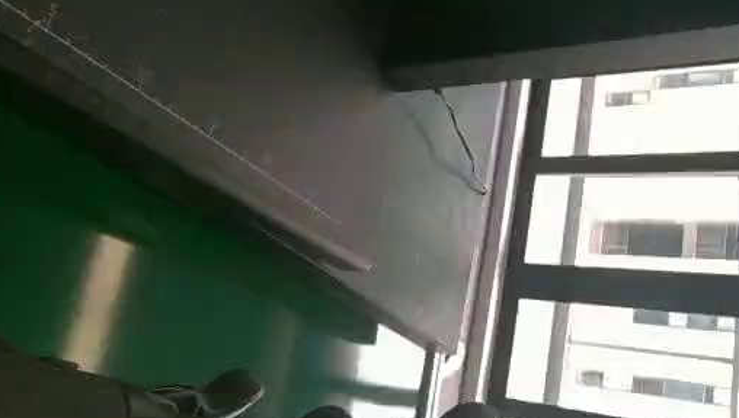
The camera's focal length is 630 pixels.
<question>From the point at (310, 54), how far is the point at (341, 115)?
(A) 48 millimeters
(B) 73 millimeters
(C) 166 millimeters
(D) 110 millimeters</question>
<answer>A</answer>
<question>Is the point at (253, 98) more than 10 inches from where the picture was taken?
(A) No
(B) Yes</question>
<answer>B</answer>
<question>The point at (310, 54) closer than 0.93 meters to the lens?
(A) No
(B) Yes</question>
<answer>B</answer>
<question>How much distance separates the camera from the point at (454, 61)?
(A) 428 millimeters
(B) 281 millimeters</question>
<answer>A</answer>
